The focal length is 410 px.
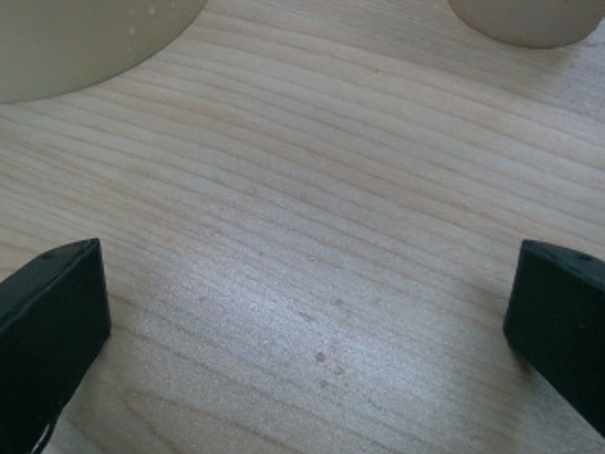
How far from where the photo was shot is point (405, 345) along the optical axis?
99mm

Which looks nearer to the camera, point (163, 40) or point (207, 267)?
point (207, 267)

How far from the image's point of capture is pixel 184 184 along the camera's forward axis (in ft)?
0.372

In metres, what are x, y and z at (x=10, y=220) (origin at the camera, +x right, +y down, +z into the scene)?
(-0.080, -0.002, 0.105)

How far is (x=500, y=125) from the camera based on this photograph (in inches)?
5.09

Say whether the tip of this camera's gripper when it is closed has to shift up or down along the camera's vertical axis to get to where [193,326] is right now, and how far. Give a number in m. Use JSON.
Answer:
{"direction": "down", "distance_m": 0.017}

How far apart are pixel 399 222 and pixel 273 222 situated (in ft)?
0.111

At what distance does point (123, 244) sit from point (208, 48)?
7.5 cm

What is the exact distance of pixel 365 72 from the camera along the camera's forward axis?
0.446 ft

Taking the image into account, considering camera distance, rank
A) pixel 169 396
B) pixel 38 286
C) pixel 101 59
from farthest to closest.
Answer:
pixel 101 59 > pixel 169 396 > pixel 38 286

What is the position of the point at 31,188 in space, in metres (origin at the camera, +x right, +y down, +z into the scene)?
(-0.077, -0.011, 0.110)

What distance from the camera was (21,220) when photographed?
4.14 inches

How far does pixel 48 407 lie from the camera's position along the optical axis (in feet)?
0.205

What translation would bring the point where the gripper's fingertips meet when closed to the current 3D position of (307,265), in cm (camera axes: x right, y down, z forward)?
(0.1, 0.3, -0.7)

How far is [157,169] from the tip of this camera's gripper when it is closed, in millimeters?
47

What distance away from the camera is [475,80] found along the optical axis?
13.7 cm

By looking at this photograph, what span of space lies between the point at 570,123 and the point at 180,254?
0.401ft

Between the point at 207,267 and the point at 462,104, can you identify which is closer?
the point at 207,267

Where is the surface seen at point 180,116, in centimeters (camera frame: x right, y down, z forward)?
(-3.8, -3.4, 12.4)

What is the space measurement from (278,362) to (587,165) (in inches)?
4.11

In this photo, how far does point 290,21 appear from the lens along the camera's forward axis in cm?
14.5

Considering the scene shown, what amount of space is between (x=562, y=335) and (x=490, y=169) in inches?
2.33

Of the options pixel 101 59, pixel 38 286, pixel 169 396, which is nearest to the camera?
pixel 38 286

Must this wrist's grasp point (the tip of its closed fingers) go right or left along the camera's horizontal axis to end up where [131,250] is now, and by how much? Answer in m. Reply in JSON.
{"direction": "left", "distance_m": 0.044}

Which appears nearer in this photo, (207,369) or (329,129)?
(207,369)

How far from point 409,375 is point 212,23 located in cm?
12.9

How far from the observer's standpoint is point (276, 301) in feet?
0.331
